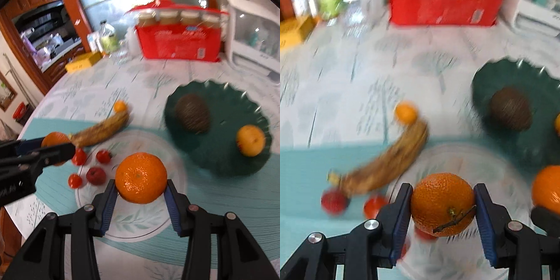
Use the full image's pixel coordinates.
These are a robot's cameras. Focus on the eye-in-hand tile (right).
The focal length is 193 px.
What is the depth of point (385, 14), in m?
0.451
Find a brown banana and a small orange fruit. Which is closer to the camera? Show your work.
Brown banana: pixel (391, 165), depth ≈ 21.8 cm
Small orange fruit: pixel (405, 113), depth ≈ 26.3 cm
Compare the depths: 21.8 < 26.3
Closer to the camera: brown banana
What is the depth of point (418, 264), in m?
0.195
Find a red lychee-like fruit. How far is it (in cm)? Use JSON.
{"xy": [333, 201], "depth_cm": 19.4}
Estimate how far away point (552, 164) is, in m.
0.251
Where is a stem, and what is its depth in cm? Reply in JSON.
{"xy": [455, 221], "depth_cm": 9.5}
